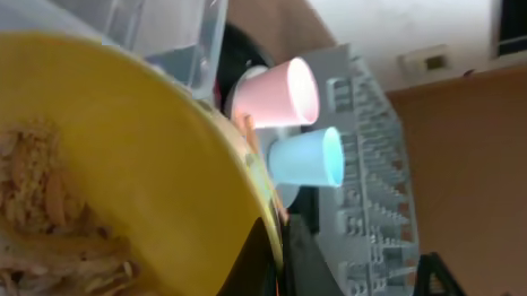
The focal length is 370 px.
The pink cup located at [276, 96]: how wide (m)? I'd say 0.065 meters.
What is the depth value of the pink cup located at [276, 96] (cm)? Its depth is about 40.0 centimeters.
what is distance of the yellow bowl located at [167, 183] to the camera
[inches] Looks like 4.8 inches.
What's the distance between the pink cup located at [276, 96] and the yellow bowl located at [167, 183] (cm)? About 28.1 centimeters, straight-line.
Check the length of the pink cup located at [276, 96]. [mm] Probably 100 millimeters.
